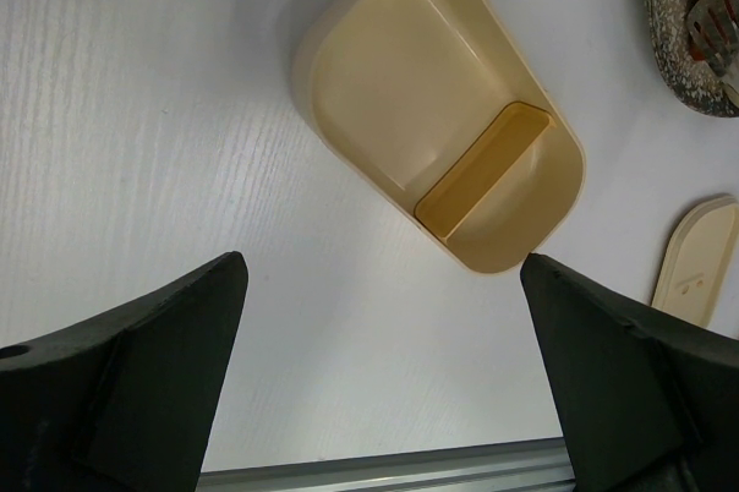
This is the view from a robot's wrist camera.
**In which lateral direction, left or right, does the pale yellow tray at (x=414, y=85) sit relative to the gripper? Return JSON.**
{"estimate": "right"}

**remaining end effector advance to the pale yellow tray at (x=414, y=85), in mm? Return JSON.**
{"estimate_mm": 142}

